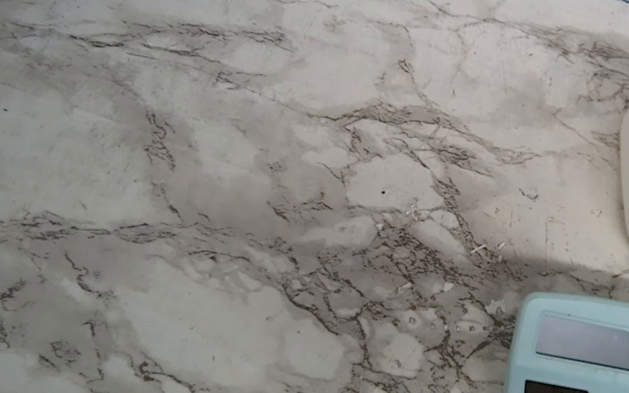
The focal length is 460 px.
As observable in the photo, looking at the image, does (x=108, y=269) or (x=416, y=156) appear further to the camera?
(x=416, y=156)

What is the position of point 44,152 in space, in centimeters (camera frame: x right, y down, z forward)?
(-13.9, -2.3, 31.0)

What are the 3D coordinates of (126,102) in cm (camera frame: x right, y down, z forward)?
(-10.5, -5.3, 32.5)

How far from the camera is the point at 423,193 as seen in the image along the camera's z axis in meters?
0.286

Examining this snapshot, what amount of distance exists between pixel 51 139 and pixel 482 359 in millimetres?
267

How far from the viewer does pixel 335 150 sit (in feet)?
0.995

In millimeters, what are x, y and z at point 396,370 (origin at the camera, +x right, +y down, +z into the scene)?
(44, 85, 241)

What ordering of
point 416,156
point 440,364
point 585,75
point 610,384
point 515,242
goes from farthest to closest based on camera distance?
point 585,75, point 416,156, point 515,242, point 440,364, point 610,384

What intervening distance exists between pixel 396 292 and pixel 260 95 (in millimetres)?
151

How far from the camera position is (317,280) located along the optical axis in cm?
26.6

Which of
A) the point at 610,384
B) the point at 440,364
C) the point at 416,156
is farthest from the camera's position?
the point at 416,156

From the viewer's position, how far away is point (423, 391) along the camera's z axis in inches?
9.25

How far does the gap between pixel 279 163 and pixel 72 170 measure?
107 mm

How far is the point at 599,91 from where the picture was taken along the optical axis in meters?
0.319

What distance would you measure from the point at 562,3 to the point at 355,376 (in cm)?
33.8

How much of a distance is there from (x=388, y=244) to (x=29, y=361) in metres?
0.172

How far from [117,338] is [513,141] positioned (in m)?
0.251

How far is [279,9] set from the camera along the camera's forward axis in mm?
361

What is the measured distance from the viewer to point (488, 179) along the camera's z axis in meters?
0.288

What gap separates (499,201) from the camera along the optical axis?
0.921ft

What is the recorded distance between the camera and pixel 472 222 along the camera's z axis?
0.903 ft

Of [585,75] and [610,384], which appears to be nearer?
[610,384]
